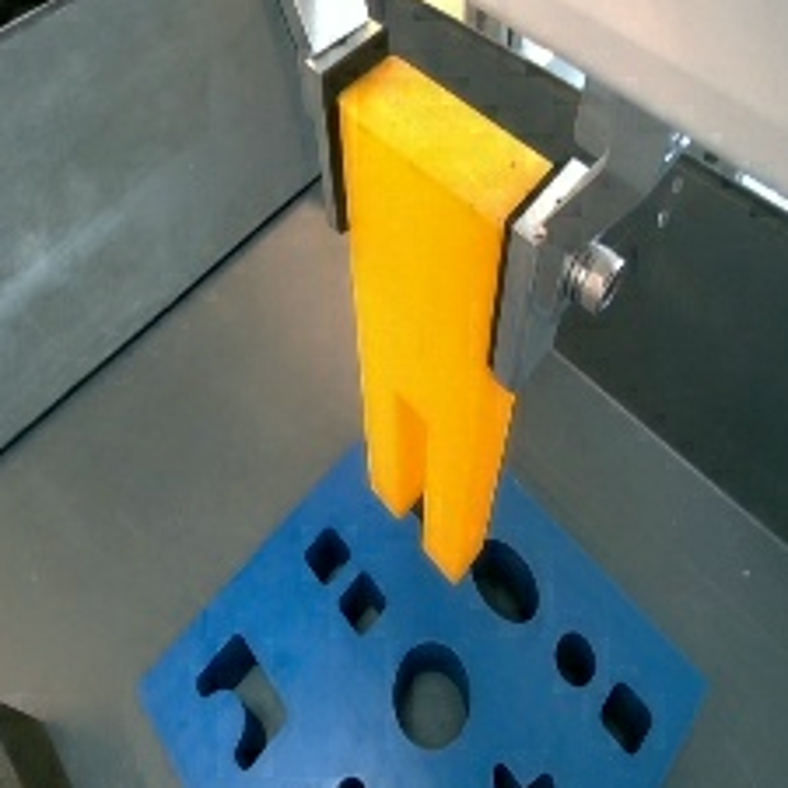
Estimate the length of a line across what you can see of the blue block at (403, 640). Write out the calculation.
Actual size ≈ 27.8 cm
Edges: (180, 640), (663, 640)
Apparent size = 663 − 180 = 483 px
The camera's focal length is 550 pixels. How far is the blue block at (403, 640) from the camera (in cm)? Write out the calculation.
Distance = focal length × actual size / apparent size = 550 × 27.8 / 483 = 31.7 cm
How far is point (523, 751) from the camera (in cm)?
28.6
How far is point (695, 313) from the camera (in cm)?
36.7
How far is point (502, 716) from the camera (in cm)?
29.4
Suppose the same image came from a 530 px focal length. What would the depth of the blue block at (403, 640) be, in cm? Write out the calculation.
Distance = focal length × actual size / apparent size = 530 × 27.8 / 483 = 30.5 cm
